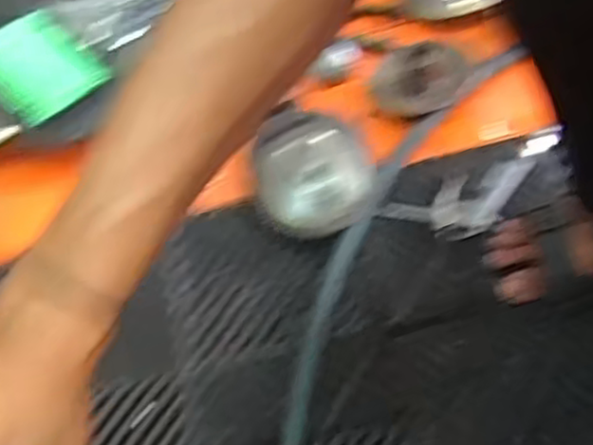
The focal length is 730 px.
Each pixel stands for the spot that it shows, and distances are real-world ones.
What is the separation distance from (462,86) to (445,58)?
44mm

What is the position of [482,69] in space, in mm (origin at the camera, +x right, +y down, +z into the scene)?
(205, -168, 790)

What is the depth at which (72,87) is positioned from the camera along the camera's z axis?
0.76 m

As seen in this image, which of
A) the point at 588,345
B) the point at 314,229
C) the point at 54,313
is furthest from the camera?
the point at 314,229

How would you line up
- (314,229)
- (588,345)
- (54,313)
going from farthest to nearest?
(314,229), (588,345), (54,313)

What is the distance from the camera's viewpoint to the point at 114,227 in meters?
0.31

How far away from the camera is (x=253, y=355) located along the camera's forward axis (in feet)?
2.26

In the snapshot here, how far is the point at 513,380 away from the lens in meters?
0.63

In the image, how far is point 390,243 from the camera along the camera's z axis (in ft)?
2.35

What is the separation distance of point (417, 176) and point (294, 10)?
17.92 inches

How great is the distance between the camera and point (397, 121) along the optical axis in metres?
0.78

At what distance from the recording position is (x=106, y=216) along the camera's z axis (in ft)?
1.02

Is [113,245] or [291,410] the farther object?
[291,410]

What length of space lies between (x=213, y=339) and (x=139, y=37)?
39.7cm

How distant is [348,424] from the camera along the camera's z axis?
2.093ft

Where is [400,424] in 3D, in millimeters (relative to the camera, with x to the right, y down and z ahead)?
(91, 177, 633)

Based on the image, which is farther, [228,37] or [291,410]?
[291,410]

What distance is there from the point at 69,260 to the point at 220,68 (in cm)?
10.3

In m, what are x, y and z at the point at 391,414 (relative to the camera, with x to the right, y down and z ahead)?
(0.084, 0.169, 0.638)

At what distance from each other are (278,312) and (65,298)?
41.2cm

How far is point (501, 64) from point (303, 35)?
1.753 feet

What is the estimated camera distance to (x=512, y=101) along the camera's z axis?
81.2 cm

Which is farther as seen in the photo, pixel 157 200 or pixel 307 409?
pixel 307 409
